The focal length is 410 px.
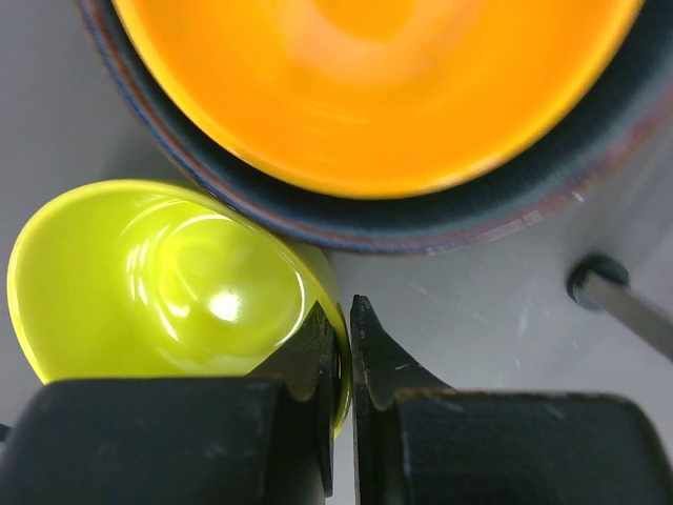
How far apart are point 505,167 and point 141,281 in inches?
5.57

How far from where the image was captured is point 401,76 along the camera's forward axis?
14.1 centimetres

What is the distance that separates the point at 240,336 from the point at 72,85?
0.117 metres

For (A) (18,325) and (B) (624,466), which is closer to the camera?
(B) (624,466)

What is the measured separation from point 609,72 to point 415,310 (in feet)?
0.379

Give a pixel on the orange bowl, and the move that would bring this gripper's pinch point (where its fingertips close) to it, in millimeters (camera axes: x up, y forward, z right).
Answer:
(368, 84), offset (77, -9, 8)

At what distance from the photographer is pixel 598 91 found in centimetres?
9.6

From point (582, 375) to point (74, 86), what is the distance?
0.823 ft

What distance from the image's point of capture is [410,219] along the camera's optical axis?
0.106 meters

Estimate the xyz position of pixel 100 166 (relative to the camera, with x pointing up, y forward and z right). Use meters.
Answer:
(0.035, 0.164, -0.097)

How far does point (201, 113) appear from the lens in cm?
9.8

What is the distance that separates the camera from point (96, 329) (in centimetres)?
15.5

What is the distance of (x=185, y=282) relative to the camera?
170 millimetres

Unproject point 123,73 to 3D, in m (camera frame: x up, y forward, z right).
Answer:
(0.043, 0.096, -0.052)

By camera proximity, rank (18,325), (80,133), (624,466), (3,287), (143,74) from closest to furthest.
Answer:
(624,466) < (143,74) < (18,325) < (80,133) < (3,287)

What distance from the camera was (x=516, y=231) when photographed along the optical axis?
0.557ft

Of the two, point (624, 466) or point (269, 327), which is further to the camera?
point (269, 327)

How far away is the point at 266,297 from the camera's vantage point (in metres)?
0.171

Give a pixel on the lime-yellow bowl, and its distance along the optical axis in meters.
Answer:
(158, 279), 0.168 meters
